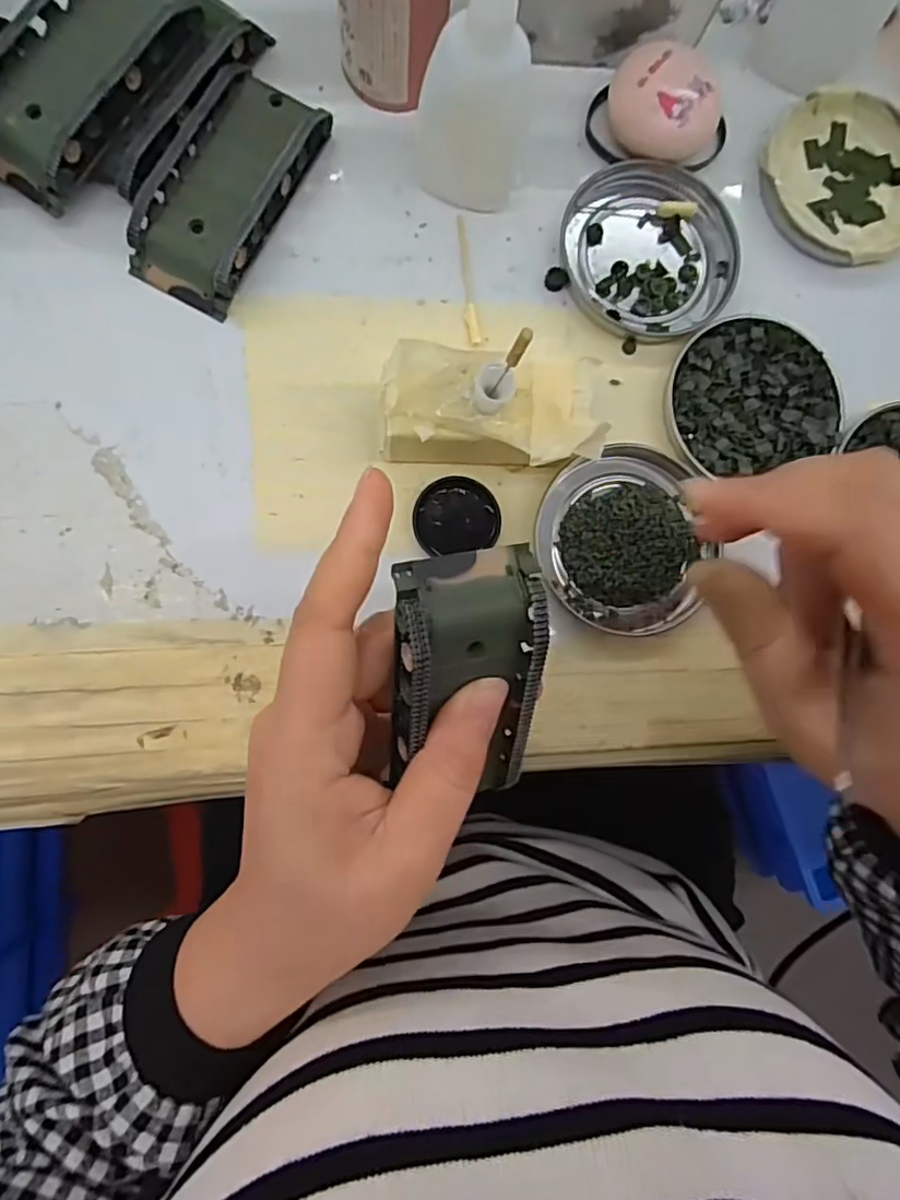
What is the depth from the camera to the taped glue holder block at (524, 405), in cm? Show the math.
Edges: (383, 417), (609, 426)
Physical size parallel to the image plane ≈ 8.9 cm
Apparent size = sqrt((609 - 383)^2 + (426 - 417)^2) = 226 px
Focal length ≈ 620 px
Distance = focal length * physical size / apparent size = 620 * 8.9 / 226 = 24.4 cm
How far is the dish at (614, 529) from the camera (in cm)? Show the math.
Edges: (625, 444), (625, 635)
Physical size parallel to the image plane ≈ 8.0 cm
Apparent size = 635 - 444 = 191 px
Distance = focal length * physical size / apparent size = 620 * 8.0 / 191 = 26.0 cm
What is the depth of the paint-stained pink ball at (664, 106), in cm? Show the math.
Edges: (585, 127), (726, 127)
Physical size parallel to the image plane ≈ 6.2 cm
Apparent size = 726 - 585 = 141 px
Distance = focal length * physical size / apparent size = 620 * 6.2 / 141 = 27.3 cm
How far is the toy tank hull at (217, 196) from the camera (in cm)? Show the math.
Edges: (276, 88), (159, 290)
Physical size parallel to the image plane ≈ 9.5 cm
Apparent size = sqrt((276 - 159)^2 + (290 - 88)^2) = 233 px
Distance = focal length * physical size / apparent size = 620 * 9.5 / 233 = 25.3 cm
